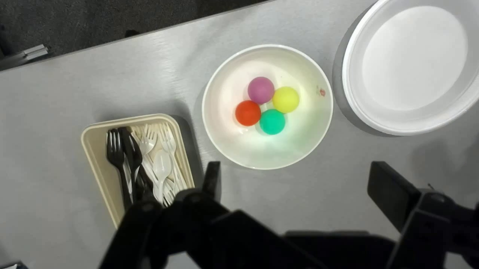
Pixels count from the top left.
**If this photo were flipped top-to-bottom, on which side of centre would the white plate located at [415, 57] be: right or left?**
right

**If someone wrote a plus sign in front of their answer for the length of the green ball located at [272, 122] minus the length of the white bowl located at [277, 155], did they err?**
yes

